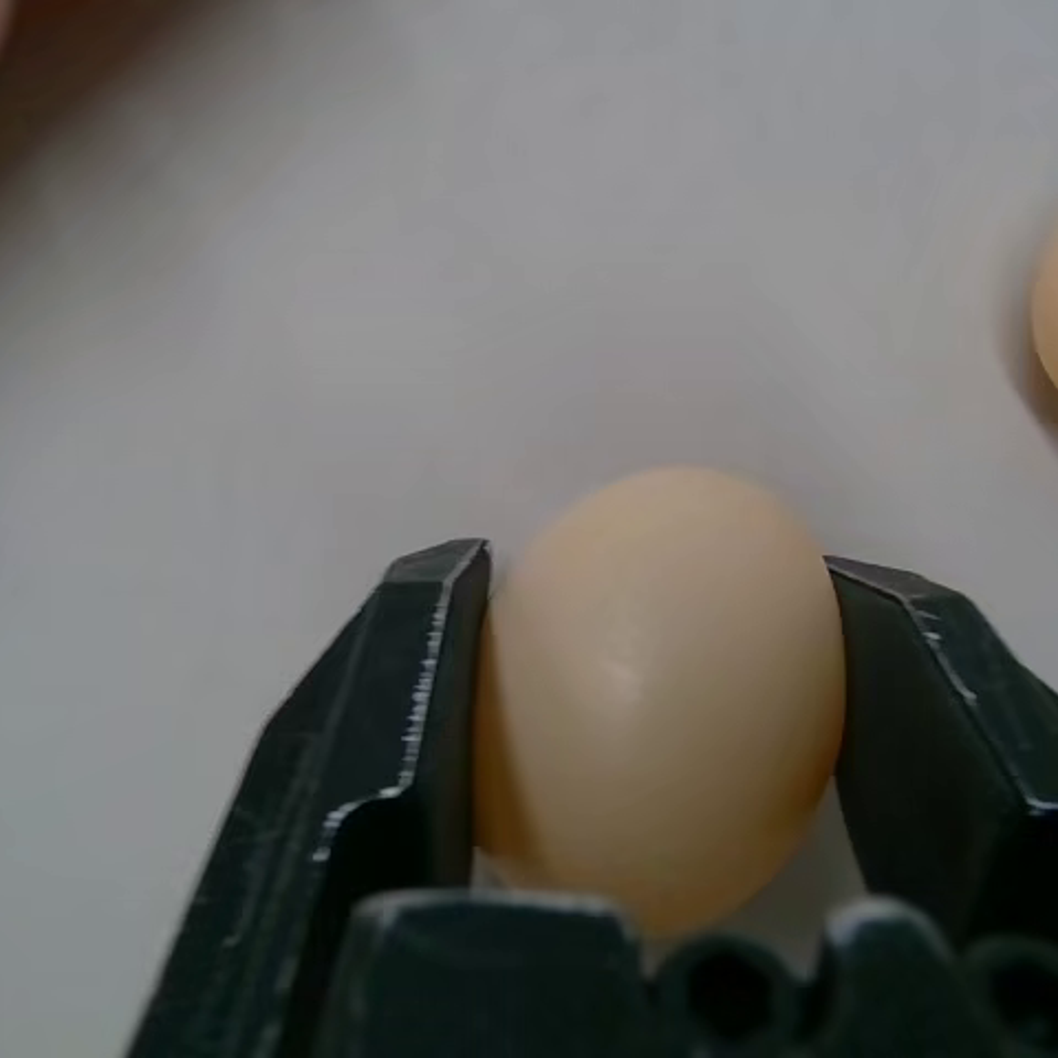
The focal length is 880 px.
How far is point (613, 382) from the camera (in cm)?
11.9
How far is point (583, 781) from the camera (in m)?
0.075
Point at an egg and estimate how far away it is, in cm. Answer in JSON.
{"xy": [662, 706], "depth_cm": 7.4}
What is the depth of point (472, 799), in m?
0.081
